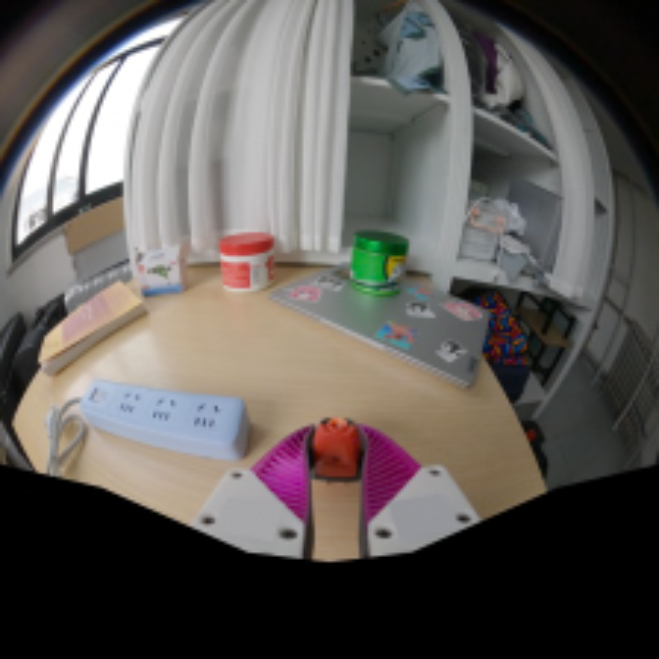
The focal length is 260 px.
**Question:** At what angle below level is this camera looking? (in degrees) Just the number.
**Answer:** 33

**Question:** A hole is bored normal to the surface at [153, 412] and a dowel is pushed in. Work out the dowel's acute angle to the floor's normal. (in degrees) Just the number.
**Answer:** 2

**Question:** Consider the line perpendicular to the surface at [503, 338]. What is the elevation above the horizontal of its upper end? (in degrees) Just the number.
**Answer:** 60

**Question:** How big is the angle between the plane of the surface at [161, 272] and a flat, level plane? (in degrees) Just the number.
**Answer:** 82

